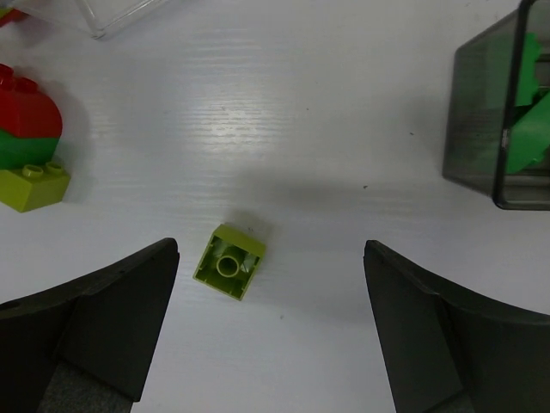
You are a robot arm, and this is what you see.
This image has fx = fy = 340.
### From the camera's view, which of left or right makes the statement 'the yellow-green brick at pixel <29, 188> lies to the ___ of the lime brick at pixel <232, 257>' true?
Left

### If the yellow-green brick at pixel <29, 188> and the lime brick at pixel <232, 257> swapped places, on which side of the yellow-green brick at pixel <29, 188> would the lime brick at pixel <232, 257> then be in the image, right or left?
Left

